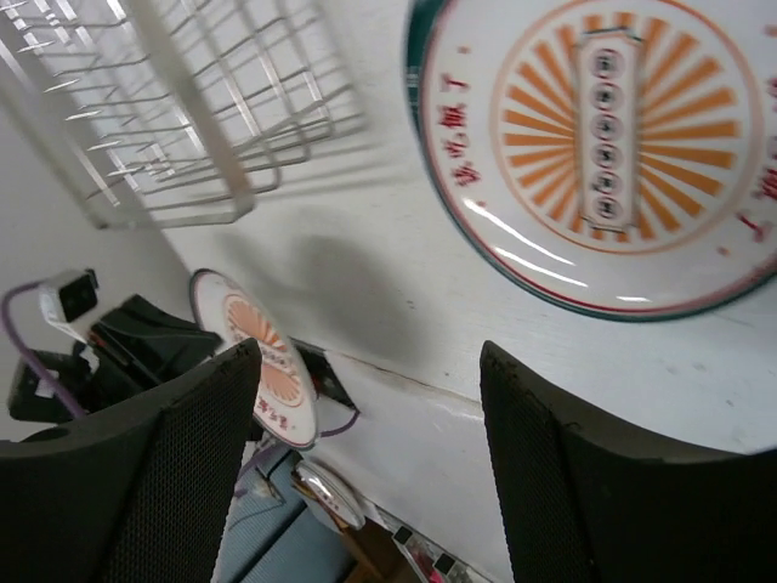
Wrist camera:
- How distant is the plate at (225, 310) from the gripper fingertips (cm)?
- I'd put it at 30.0 cm.
